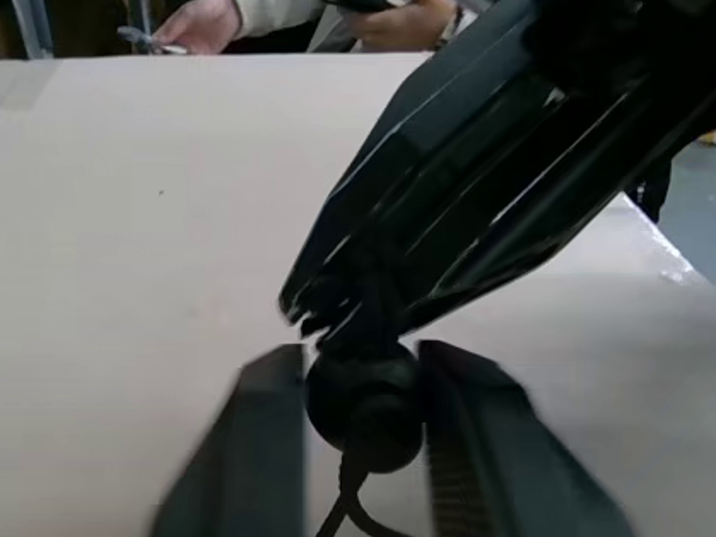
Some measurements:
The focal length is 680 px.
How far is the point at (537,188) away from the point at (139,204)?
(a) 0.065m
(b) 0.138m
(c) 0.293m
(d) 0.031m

(c)

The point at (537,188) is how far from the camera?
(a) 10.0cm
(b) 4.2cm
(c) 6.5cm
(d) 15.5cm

(a)

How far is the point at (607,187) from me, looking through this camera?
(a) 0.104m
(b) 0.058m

(a)

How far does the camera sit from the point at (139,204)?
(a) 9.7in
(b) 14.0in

(b)

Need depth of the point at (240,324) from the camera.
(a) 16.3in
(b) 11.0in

(b)

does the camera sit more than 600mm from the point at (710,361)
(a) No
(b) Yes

(a)

